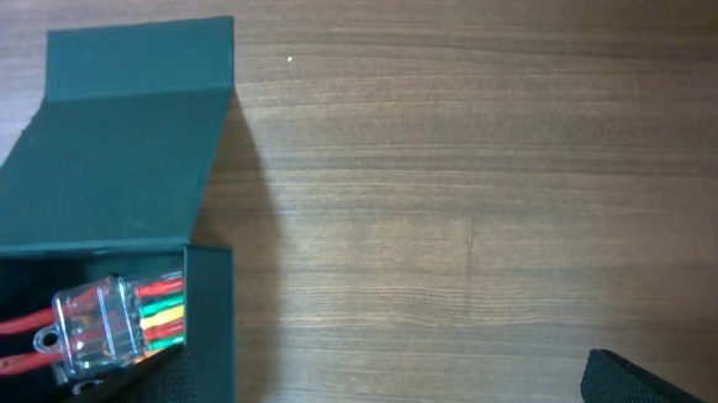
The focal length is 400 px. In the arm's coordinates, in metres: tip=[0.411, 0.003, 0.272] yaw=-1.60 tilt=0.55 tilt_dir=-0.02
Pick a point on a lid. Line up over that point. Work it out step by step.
Lid: at (105, 168)
Going straight down, the gripper lands at: (394, 294)
Offset right in the picture ≈ -0.259 m
Offset up in the picture ≈ 0.111 m
Picture right, in the arm's axes = (cos(yaw), sin(yaw)) = (cos(-1.60), sin(-1.60)) = (-0.029, -1.000)
Picture up, in the arm's axes = (-sin(yaw), cos(yaw)) = (1.000, -0.029)
Move = offset right * picture right + offset up * picture up = -0.259 * (-0.029, -1.000) + 0.111 * (1.000, -0.029) = (0.119, 0.256) m
Goal = tip + move = (0.411, 0.003) + (0.119, 0.256) = (0.530, 0.259) m
Distance to move = sqrt(0.119^2 + 0.256^2) = 0.282 m
Lined up to begin with (within 0.02 m)? 0.282 >= 0.02, so no
